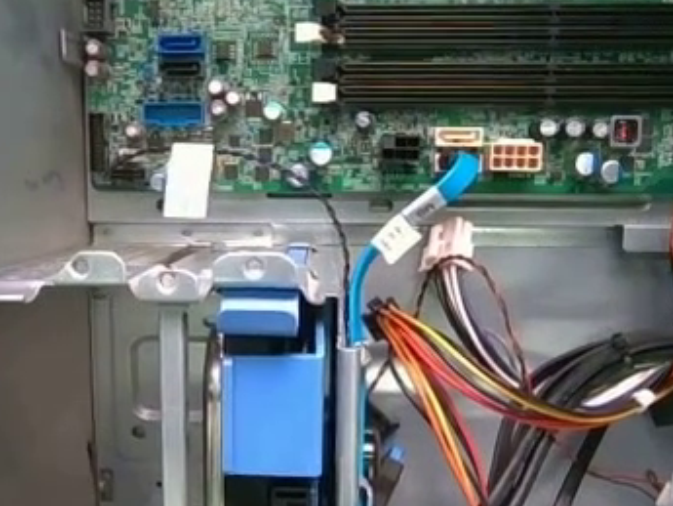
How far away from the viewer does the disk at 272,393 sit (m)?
0.160 metres.

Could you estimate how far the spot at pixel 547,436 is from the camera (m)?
0.266 metres.

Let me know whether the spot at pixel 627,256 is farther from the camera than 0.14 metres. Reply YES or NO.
YES.

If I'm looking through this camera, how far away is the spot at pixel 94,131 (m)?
0.287 metres.

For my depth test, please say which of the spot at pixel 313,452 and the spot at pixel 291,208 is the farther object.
The spot at pixel 291,208.

